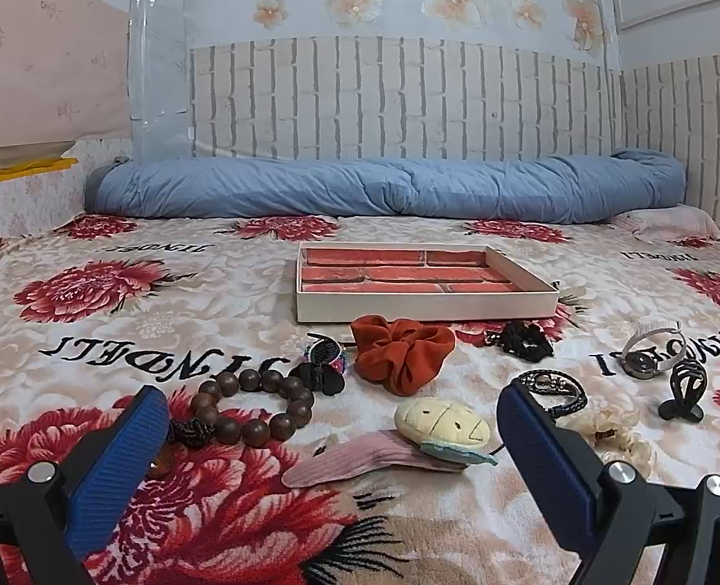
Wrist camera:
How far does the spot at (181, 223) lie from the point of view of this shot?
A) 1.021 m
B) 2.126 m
A) 1.021 m
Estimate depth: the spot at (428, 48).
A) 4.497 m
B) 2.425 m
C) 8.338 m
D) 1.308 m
D) 1.308 m
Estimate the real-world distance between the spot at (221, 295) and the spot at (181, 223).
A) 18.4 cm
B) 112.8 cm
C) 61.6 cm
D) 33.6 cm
C) 61.6 cm
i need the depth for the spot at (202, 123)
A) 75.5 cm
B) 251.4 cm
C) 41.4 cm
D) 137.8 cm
D) 137.8 cm
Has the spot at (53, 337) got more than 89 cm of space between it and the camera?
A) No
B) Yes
A) No
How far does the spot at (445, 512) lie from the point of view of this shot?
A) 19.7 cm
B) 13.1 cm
A) 19.7 cm
